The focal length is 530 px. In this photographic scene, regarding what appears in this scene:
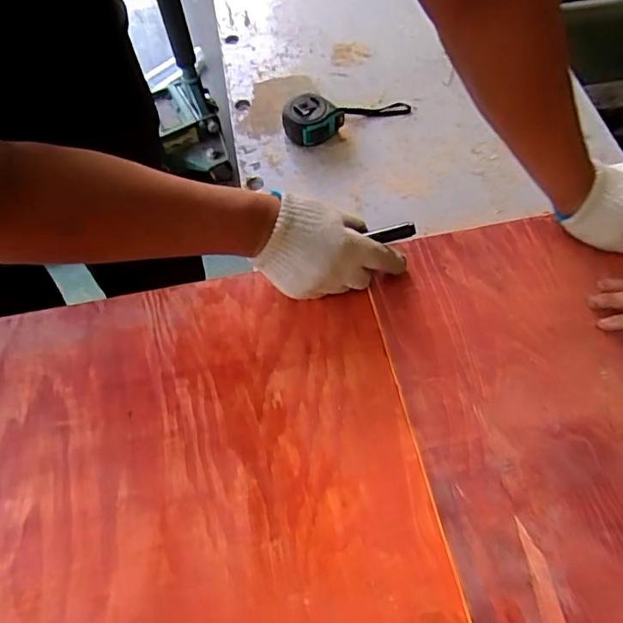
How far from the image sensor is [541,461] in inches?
18.61

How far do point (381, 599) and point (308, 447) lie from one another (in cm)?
13.7

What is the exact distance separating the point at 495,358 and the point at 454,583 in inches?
8.22

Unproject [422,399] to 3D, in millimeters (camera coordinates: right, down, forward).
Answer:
(106, 84, 504)

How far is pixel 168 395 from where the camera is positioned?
51.0 cm

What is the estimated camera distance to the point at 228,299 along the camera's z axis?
56.0cm

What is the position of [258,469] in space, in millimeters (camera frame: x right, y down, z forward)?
(-48, 143, 476)

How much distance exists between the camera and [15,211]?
359 mm

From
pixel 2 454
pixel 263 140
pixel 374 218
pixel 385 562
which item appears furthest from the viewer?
pixel 263 140

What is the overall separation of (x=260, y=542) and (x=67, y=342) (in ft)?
0.912

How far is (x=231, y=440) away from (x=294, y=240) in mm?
195

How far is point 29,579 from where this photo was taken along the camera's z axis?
433 millimetres

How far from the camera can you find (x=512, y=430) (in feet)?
1.593

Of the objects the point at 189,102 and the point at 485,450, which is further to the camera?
the point at 189,102

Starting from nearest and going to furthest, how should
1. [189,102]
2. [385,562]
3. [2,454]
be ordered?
1. [385,562]
2. [2,454]
3. [189,102]

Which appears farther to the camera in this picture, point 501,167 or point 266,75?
point 266,75

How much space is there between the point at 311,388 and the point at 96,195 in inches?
10.16

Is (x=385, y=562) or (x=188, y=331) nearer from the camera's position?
(x=385, y=562)

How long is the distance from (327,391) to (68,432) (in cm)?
24.7

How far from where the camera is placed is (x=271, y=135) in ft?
2.346

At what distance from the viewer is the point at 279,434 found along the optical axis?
49.2 centimetres

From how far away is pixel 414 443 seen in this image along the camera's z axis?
486 millimetres

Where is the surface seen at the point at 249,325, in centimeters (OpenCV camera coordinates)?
(-6.5, 1.5, 54.7)
